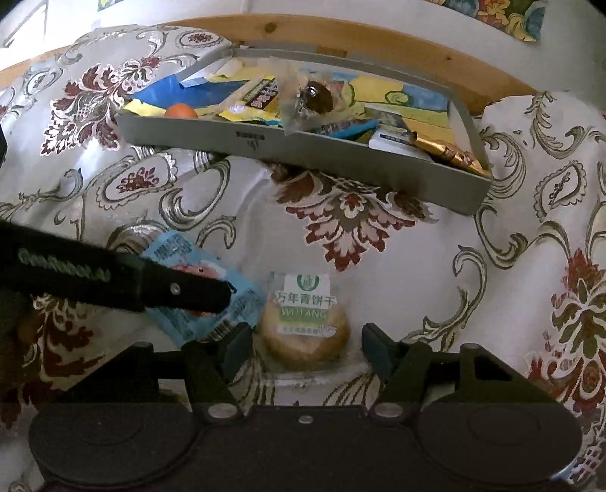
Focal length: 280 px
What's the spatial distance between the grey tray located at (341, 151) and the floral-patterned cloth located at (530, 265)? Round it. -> about 14 centimeters
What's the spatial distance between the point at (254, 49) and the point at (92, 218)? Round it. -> about 35 centimeters
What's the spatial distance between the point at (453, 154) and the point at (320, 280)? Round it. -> about 12 centimeters
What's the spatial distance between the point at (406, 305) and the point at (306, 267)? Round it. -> about 7 centimeters
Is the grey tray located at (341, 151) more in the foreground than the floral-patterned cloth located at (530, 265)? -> nope
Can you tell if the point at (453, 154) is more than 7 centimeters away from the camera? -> yep
